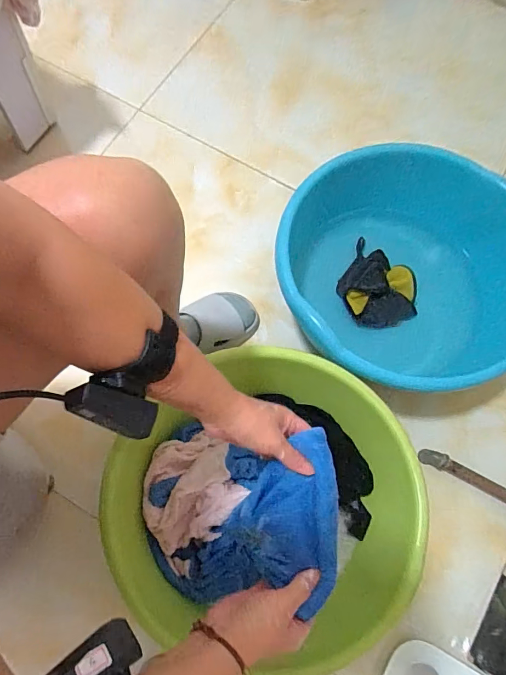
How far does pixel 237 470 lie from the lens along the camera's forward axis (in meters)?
0.618

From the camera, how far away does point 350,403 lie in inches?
25.10

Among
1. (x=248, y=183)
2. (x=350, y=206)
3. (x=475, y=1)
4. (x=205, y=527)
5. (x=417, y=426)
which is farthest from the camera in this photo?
(x=475, y=1)

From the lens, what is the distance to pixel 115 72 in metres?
1.080

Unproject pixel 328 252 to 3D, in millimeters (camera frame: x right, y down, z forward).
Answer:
(140, -154, 845)

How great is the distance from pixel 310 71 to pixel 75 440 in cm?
102.2

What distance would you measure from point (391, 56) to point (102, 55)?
27.73 inches

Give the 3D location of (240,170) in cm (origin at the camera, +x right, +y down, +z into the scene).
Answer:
(-3.7, -36.2, 99.2)

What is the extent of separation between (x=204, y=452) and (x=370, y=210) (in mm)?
580

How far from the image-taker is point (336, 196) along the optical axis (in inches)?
33.26

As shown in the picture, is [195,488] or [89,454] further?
[89,454]

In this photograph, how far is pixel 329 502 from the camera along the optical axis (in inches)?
15.96

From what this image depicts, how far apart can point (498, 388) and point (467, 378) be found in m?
0.205

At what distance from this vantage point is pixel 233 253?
89.7 centimetres

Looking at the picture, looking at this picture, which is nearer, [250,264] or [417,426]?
[417,426]

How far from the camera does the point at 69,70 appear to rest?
1.046 m

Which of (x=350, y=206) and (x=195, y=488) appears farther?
(x=350, y=206)

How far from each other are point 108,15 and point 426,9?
2.622 ft

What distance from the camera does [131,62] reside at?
1.114m

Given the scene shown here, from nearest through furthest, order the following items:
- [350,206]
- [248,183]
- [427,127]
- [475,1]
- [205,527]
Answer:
[205,527]
[350,206]
[248,183]
[427,127]
[475,1]

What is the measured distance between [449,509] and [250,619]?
0.548 metres

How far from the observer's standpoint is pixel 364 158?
2.669ft

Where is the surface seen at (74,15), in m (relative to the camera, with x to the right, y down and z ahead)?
(-0.454, -0.782, 1.122)
